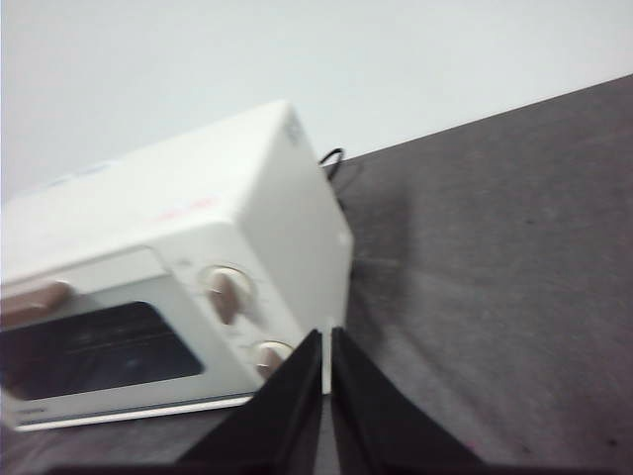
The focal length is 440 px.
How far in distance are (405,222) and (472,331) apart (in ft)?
0.66

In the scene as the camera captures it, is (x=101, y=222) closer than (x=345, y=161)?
Yes

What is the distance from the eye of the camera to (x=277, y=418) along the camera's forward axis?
0.253ft

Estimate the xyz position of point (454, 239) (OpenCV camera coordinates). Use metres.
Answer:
(0.144, 0.004, 0.494)

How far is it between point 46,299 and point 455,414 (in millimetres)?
302

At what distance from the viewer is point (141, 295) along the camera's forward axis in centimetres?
32.1

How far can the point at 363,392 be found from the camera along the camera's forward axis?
0.09 metres

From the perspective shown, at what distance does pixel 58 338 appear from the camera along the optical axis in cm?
37.2

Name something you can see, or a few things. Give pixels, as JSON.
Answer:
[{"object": "black cable", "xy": [337, 151]}]

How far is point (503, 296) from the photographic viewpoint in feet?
1.33

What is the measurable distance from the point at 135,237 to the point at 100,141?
633 millimetres

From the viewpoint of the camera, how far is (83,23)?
0.69 metres

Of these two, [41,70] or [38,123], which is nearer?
[41,70]

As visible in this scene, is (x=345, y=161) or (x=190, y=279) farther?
(x=345, y=161)

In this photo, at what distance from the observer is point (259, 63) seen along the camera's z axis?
0.70 m

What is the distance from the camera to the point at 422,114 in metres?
0.71

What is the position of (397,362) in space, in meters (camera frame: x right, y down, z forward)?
(0.063, 0.111, 0.391)

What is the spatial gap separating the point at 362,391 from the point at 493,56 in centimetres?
67.3
